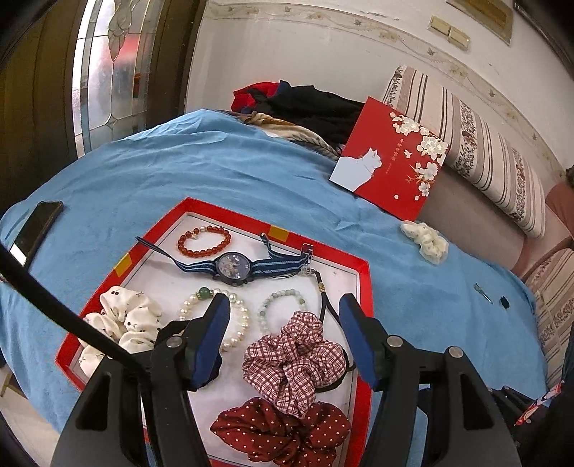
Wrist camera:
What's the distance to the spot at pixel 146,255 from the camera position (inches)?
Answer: Roughly 8.5 inches
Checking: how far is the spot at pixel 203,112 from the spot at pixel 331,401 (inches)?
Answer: Roughly 27.5 inches
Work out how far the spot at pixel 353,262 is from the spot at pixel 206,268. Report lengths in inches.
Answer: Roughly 7.2 inches
